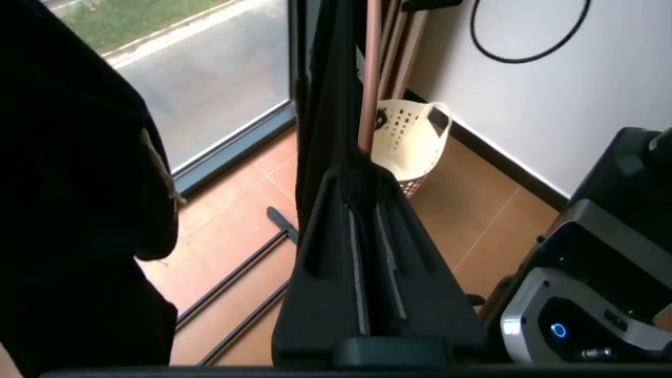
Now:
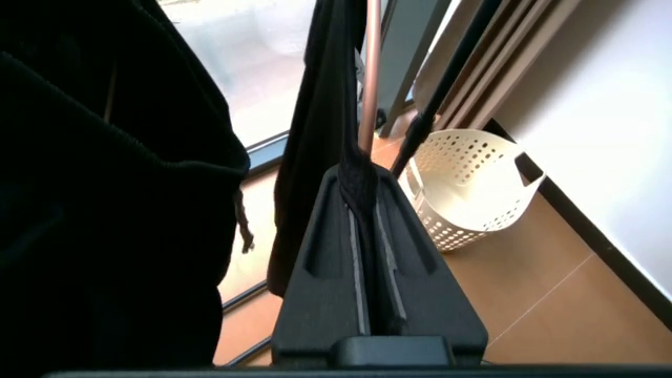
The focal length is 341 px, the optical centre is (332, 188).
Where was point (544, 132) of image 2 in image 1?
[451, 91]
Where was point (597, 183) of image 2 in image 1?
[503, 124]
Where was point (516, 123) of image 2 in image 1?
[427, 88]
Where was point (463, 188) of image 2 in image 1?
[396, 155]
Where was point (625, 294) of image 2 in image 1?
[550, 214]
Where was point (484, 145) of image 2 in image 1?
[401, 111]
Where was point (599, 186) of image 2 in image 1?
[504, 126]
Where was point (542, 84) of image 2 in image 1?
[437, 50]
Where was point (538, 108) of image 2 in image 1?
[440, 71]
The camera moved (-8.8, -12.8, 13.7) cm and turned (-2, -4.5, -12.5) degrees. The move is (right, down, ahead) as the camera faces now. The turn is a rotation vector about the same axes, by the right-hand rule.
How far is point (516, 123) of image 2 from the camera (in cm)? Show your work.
Match in image 1: (427, 88)
Lens distortion: small
Corrected for the turn = (427, 88) rotated by (2, 4.5, 12.5) degrees = (479, 99)
Parallax in x = 479 - 516 = -37 px
Pixels from centre = 479 - 332 = 147 px
Depth = (focal length · move right - pixels from centre · move ahead) / parallax = (341 · (-8.8) - 147 · 13.7) / (-37) = (-3000.8 - 2013.9) / (-37) = -5014.7 / (-37) = 135.5 cm
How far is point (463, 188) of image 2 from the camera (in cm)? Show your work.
Match in image 1: (396, 155)
Lens distortion: small
Corrected for the turn = (396, 155) rotated by (2, 4.5, 12.5) degrees = (431, 160)
Parallax in x = 431 - 463 = -32 px
Pixels from centre = 431 - 332 = 99 px
Depth = (focal length · move right - pixels from centre · move ahead) / parallax = (341 · (-8.8) - 99 · 13.7) / (-32) = (-3000.8 - 1356.3) / (-32) = -4357.1 / (-32) = 136.2 cm
